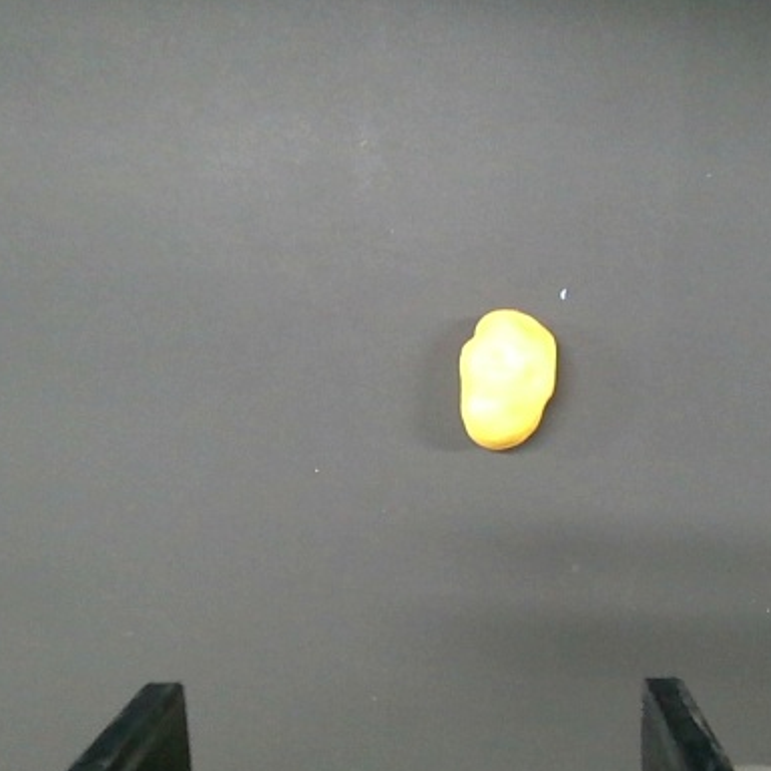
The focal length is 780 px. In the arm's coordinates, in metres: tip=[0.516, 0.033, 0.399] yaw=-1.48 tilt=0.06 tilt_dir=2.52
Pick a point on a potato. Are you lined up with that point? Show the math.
Potato: pixel (508, 378)
Going straight down, the gripper lands at: (473, 448)
Error right in the picture ≈ 0.026 m
Error up in the picture ≈ 0.054 m
Picture right, in the arm's axes = (cos(yaw), sin(yaw)) = (cos(-1.48), sin(-1.48)) = (0.091, -0.996)
Picture up, in the arm's axes = (-sin(yaw), cos(yaw)) = (0.996, 0.091)
Move = error right × picture right + error up × picture up = 0.026 × (0.091, -0.996) + 0.054 × (0.996, 0.091) = (0.056, -0.021) m
Goal = tip + move = (0.516, 0.033) + (0.056, -0.021) = (0.572, 0.012) m
Distance to move = √(0.056² + (-0.021)²) = 0.060 m
Lined up (within 0.02 m)? 0.060 ≥ 0.02, so no
